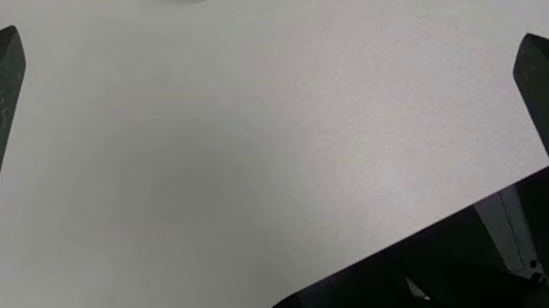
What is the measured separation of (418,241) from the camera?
1.392 ft

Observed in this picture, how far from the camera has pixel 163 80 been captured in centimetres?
27.7

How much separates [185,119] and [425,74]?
0.407ft

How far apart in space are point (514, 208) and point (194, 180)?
0.299 meters

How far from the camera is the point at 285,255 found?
1.009 feet

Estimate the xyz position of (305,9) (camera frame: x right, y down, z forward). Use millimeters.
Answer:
(14, -66, 301)

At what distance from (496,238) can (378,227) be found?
188mm

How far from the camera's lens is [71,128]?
26.3cm

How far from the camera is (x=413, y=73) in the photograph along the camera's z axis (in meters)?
0.328

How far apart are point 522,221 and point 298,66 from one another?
0.919 ft

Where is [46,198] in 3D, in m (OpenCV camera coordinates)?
(-0.091, 0.018, 0.262)

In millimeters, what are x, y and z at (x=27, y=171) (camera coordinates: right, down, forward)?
(-98, 7, 258)

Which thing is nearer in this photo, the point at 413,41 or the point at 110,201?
the point at 110,201

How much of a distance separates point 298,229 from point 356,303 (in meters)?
0.170

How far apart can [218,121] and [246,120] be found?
13 mm

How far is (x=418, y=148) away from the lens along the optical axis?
33.2 centimetres

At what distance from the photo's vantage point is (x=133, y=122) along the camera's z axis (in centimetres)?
27.3

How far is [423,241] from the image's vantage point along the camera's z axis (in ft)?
1.395

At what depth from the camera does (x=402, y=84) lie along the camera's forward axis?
0.325m
